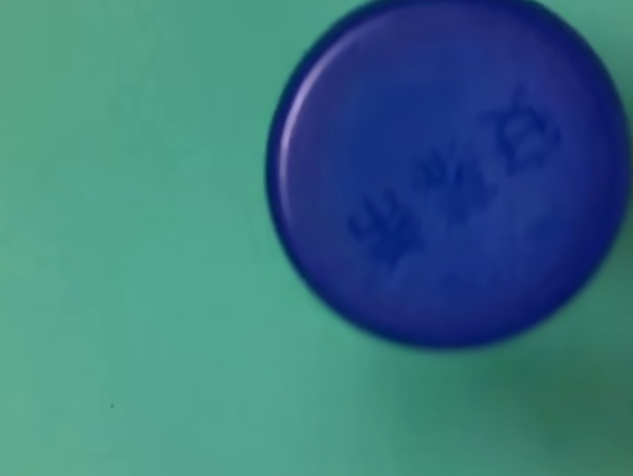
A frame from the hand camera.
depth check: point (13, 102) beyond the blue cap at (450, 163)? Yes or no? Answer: yes
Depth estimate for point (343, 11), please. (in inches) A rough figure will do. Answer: about 13 in
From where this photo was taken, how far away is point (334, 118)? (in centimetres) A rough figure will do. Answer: about 15 cm
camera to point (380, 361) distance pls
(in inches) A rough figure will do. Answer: about 13 in
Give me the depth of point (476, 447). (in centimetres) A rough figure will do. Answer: about 34 cm
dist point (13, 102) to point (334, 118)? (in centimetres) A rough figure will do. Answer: about 20 cm
